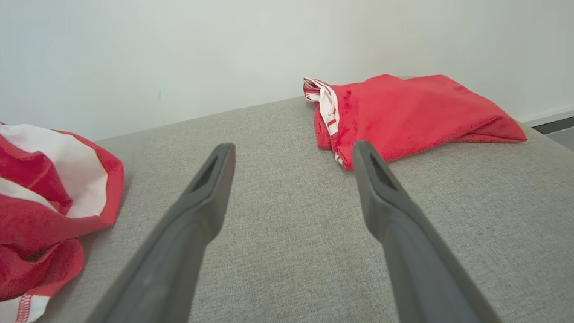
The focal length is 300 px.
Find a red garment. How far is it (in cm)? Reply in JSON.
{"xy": [409, 115], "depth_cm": 30.4}
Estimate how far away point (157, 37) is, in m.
0.528
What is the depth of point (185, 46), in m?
0.544
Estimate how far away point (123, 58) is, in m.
0.532
